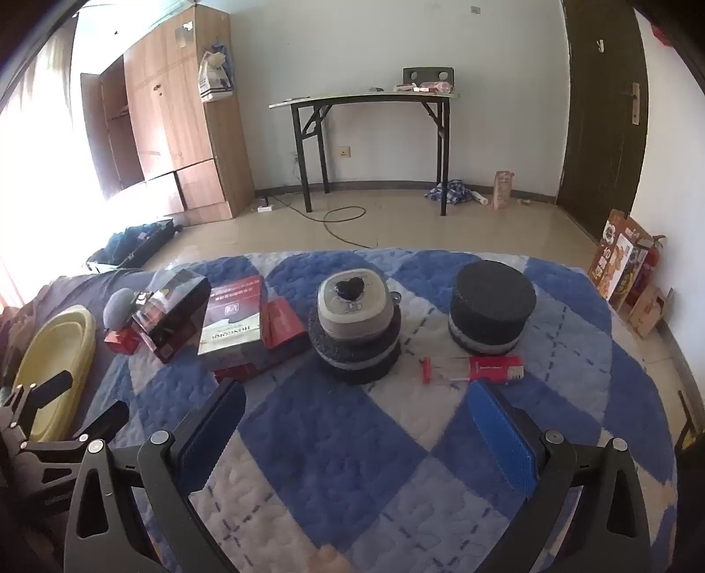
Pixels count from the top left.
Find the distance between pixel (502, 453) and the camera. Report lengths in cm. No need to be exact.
7 centimetres
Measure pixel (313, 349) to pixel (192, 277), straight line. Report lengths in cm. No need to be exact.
15 centimetres
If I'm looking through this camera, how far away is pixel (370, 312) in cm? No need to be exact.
15 centimetres
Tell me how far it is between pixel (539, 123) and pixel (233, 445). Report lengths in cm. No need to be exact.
222 centimetres
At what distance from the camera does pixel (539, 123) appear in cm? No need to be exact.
123 centimetres
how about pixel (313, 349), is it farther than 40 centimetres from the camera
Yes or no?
no
